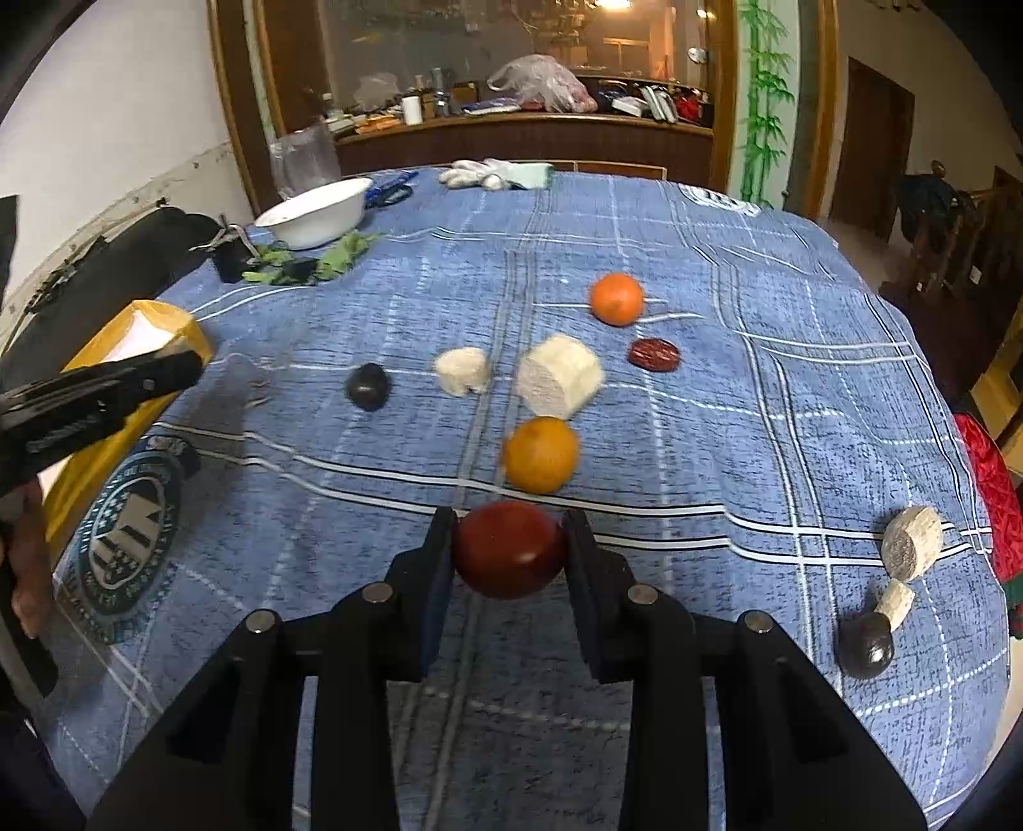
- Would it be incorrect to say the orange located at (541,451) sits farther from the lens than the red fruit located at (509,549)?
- No.
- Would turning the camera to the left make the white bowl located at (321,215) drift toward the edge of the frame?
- No.
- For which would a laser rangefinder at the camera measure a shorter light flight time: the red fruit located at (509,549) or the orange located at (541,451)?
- The red fruit.
